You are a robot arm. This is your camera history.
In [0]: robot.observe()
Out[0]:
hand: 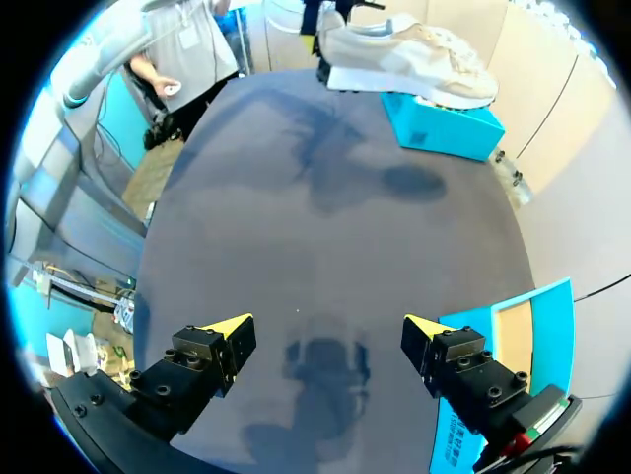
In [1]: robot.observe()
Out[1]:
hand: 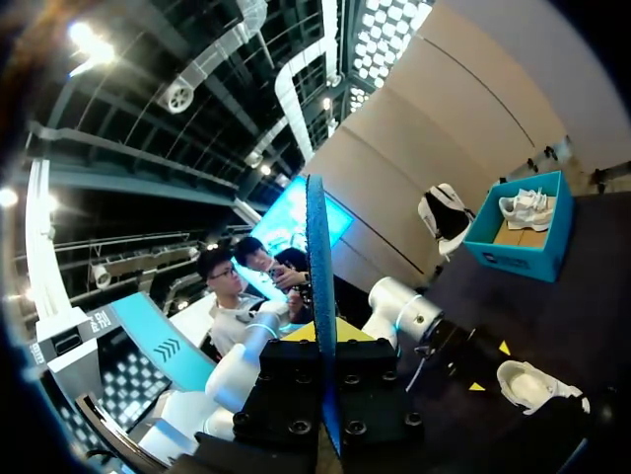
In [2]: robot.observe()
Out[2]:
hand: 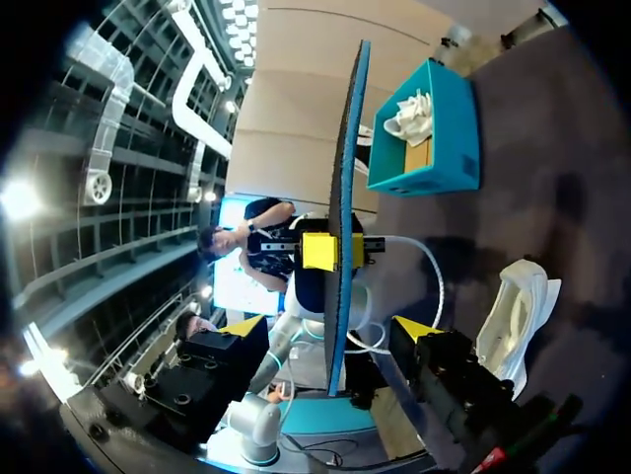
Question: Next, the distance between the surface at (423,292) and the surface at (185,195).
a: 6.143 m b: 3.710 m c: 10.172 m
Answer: a

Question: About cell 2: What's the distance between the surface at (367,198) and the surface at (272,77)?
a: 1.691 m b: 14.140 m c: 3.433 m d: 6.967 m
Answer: a

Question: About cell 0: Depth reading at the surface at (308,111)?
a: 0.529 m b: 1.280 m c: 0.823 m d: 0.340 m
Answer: a

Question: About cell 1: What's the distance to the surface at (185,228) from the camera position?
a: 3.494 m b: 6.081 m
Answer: b

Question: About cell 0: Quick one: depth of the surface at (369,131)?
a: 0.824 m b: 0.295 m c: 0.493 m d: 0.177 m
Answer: c

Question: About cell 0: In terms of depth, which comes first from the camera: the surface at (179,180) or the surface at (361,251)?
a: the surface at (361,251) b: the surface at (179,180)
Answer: a

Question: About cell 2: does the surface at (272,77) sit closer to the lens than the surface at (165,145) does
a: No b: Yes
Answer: b

